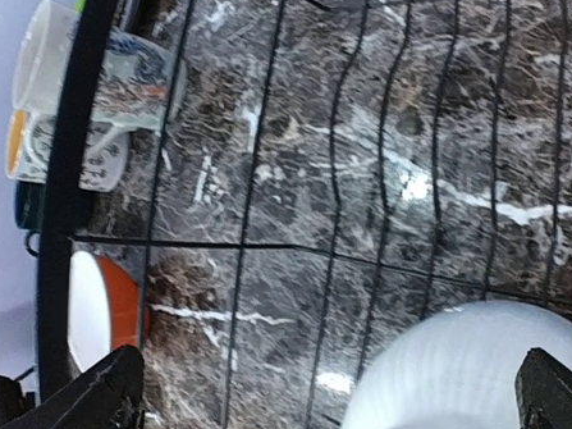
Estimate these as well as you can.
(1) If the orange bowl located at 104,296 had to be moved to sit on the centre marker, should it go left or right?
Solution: right
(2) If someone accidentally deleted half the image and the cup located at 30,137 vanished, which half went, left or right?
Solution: left
